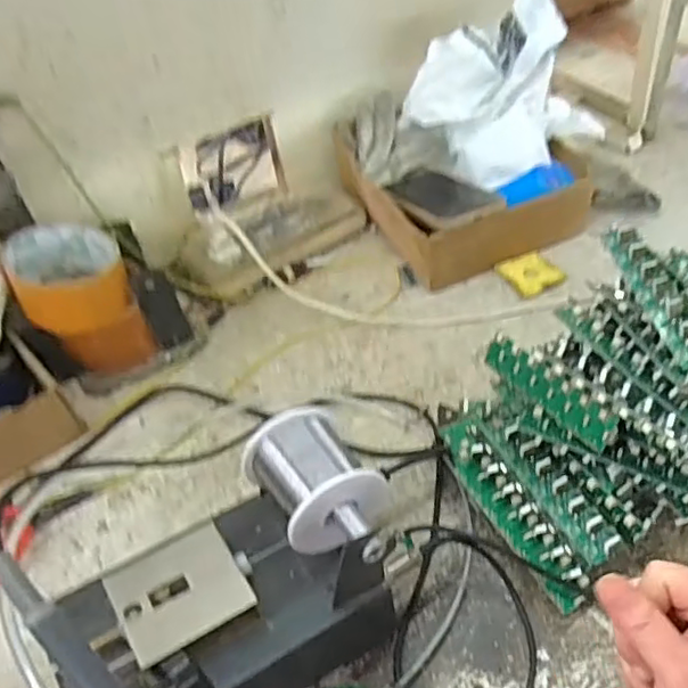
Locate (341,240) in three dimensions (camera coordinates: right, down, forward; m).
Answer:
(0.005, -0.103, 0.761)

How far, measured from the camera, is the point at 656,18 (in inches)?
29.45

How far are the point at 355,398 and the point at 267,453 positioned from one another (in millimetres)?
197

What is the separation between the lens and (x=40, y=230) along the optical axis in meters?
0.64

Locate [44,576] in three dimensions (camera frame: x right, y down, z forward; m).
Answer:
(-0.206, 0.171, 0.534)

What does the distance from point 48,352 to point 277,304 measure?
0.634 feet

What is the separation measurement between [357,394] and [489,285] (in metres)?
0.18

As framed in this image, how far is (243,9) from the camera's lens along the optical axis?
2.212ft

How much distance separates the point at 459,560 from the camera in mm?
487

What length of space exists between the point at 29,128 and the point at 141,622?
40.1 centimetres

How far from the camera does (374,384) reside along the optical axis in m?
0.62

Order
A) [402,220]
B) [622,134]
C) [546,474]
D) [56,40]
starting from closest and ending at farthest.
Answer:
1. [546,474]
2. [56,40]
3. [402,220]
4. [622,134]

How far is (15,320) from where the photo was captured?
25.03 inches

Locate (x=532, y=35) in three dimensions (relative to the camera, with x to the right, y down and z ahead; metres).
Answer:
(0.190, -0.297, 0.694)

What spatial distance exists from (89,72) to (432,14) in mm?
357

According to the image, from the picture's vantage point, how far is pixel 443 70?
723 mm

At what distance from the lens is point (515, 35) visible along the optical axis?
715 millimetres

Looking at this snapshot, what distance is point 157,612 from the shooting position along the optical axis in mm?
400

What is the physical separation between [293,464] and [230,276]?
0.33 m

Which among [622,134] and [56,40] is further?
[622,134]

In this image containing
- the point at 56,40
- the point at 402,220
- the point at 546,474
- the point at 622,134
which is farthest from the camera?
the point at 622,134

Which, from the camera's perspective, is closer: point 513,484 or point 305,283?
point 513,484
